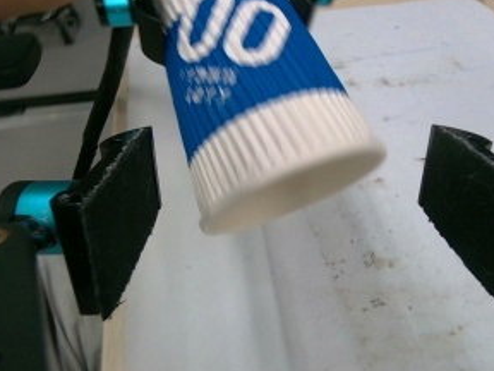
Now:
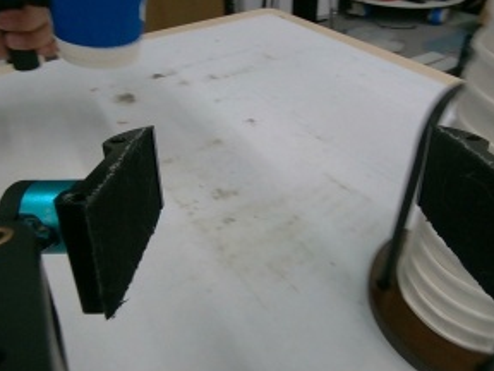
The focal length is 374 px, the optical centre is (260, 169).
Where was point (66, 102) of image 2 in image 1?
hidden
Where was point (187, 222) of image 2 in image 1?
[330, 288]
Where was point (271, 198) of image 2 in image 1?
[433, 286]
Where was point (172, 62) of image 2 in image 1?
[341, 50]
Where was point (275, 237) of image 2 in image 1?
[429, 348]
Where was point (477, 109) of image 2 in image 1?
out of view
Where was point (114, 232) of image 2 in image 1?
on the gripper
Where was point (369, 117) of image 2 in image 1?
out of view
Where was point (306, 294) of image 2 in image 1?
out of view
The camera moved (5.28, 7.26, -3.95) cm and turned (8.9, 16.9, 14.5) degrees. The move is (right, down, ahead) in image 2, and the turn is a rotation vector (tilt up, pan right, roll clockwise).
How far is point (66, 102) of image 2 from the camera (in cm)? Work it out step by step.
In image 1: hidden, so can't triangulate
Depth ≈ 43.3 cm
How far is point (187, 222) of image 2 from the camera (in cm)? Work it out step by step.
In image 1: (330, 288)
Lens distortion: small
With the camera's turn undone = (330, 288) rotated by (-8.9, -16.9, -14.5) degrees = (257, 343)
Disparity in y = 343 - 222 = 121 px
Pixels from centre = 343 - 169 = 174 px
Depth = (focal length × move down - pixels from centre × move ahead) / disparity = (374 × 7.26 - 174 × (-3.95)) / 121 = (2715.24 - (-687.3)) / 121 = 3402.54 / 121 = 28.1 cm
